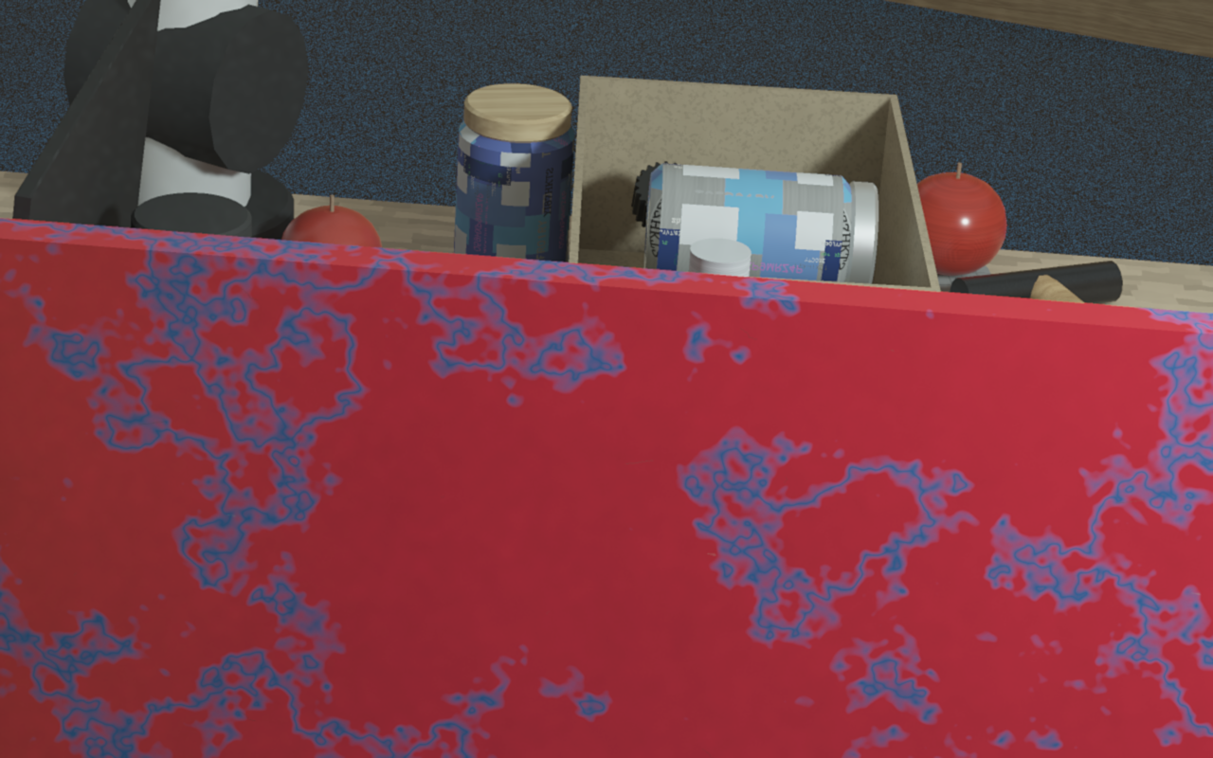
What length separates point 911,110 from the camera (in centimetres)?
408.8

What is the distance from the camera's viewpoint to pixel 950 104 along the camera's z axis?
13.512 feet

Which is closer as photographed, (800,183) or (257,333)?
(257,333)

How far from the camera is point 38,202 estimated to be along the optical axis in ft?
4.465

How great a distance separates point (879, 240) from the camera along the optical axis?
1797 mm

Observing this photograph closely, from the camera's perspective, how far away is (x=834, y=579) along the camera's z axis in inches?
46.32

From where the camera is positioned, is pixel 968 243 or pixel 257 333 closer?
pixel 257 333

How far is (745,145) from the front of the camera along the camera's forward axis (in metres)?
1.803

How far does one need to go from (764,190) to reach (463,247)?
26.3 cm

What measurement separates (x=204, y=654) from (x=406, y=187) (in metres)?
2.535

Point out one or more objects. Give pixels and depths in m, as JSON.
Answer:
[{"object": "jar", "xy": [765, 220], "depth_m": 1.570}]

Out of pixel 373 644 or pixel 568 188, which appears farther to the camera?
pixel 568 188

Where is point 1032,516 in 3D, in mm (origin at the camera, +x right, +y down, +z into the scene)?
(174, 56, 1158)

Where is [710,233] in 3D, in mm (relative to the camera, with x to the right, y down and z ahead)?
(57, -80, 1570)

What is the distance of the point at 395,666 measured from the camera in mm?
1208

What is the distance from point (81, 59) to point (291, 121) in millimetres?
135

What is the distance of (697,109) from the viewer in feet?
5.883

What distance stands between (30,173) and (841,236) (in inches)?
18.01
